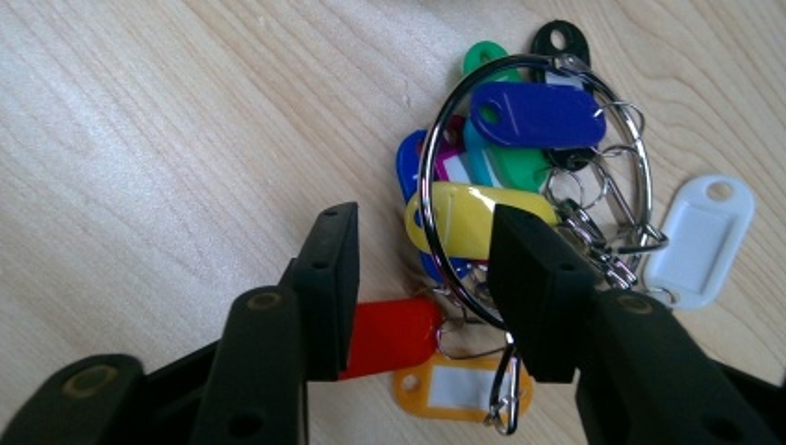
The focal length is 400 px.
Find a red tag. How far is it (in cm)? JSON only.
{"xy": [397, 323], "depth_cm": 12.0}
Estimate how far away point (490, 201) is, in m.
0.118
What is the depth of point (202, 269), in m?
0.121
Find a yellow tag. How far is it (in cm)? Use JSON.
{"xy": [466, 203], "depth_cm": 11.6}
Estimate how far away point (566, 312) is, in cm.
7.0
